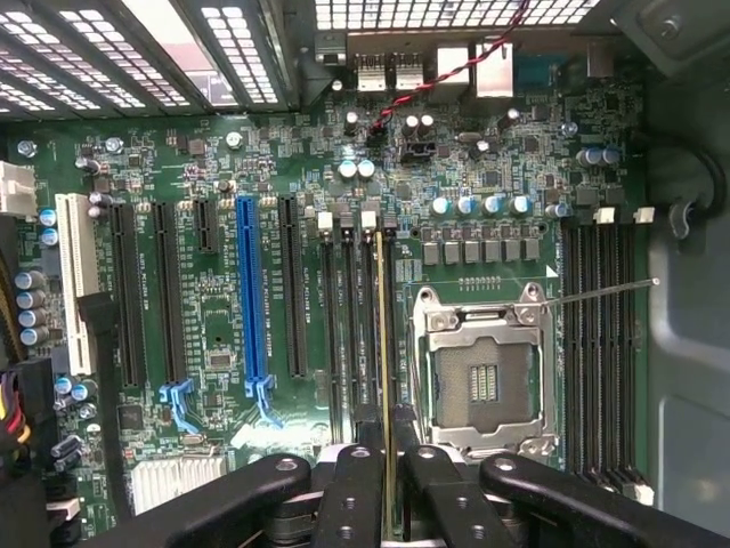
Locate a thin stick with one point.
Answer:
(383, 344)

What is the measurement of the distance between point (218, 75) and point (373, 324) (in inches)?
5.23

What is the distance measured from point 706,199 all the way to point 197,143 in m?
0.242

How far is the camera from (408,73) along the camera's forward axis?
0.211 meters

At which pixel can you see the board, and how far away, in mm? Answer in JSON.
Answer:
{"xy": [218, 171], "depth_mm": 224}

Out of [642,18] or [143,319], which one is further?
[143,319]

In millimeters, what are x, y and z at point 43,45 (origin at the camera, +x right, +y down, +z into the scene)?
(-104, -77, 145)

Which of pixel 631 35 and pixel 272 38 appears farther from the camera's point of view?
pixel 631 35

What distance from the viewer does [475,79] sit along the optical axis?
20.1 cm

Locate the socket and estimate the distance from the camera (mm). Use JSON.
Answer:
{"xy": [486, 376], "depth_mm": 234}

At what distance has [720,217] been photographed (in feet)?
0.647

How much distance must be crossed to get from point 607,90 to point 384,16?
0.131m

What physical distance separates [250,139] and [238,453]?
16.1 centimetres

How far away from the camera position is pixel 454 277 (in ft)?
0.764

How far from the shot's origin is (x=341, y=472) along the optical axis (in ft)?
0.321

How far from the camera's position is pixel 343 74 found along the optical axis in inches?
8.51

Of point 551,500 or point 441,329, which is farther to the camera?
point 441,329

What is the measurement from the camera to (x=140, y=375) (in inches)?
8.78

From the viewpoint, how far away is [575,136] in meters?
0.233

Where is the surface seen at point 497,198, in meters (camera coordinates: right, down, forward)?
(0.068, -0.041, 0.227)
